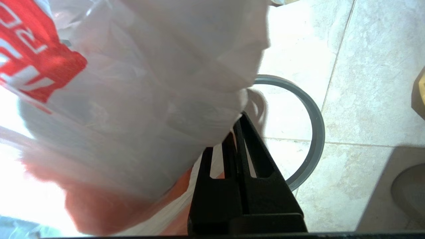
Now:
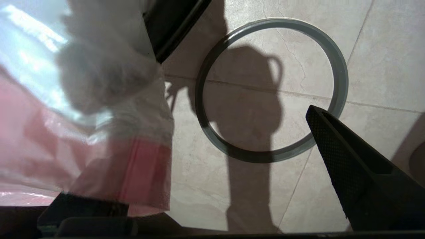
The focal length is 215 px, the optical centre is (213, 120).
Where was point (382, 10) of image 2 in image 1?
[346, 63]
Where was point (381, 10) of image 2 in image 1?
[345, 63]
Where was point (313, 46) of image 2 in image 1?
[288, 96]
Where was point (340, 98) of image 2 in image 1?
[319, 139]
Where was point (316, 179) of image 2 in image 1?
[305, 215]
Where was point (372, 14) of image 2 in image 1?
[338, 67]
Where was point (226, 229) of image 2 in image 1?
out of view
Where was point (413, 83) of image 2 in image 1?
[383, 122]
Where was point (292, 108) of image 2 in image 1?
[275, 152]
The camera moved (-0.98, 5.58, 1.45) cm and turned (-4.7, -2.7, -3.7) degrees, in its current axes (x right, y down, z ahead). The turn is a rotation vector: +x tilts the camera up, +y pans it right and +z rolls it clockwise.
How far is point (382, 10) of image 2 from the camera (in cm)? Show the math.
Same point in image 1: (346, 63)
Lens distortion: small
Corrected for the turn = (346, 63) rotated by (4.7, 2.7, 3.7) degrees = (368, 51)
Shift in y = 51 - 10 = 41 px
Pixels from centre = 51 - 120 = -69 px
Depth = (focal length * move down - pixels from centre * move ahead) / shift = (215 * 5.58 - (-69) * 1.45) / 41 = (1199.7 - (-100.05)) / 41 = 1299.75 / 41 = 31.7 cm
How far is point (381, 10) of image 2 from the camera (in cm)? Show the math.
Same point in image 1: (345, 63)
Lens distortion: small
Corrected for the turn = (345, 63) rotated by (4.7, 2.7, 3.7) degrees = (367, 51)
Shift in y = 51 - 10 = 41 px
Pixels from centre = 51 - 120 = -69 px
Depth = (focal length * move down - pixels from centre * move ahead) / shift = (215 * 5.58 - (-69) * 1.45) / 41 = (1199.7 - (-100.05)) / 41 = 1299.75 / 41 = 31.7 cm
